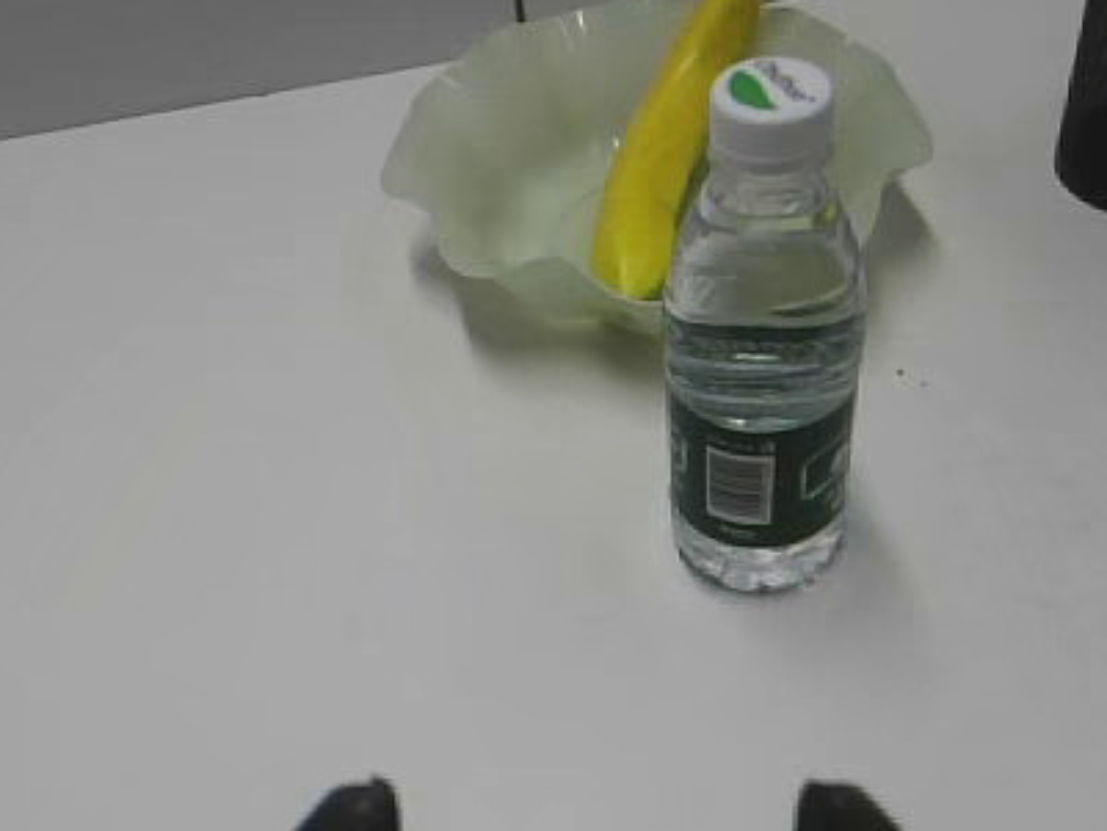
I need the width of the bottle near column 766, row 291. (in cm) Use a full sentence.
Width-wise, the bottle near column 766, row 291 comes in at 5 cm.
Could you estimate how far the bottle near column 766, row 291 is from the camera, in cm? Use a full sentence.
The distance between the lens and the bottle near column 766, row 291 is 37 cm.
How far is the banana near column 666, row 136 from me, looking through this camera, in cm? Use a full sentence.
Relative to the camera, the banana near column 666, row 136 sits at a depth of 56 cm.
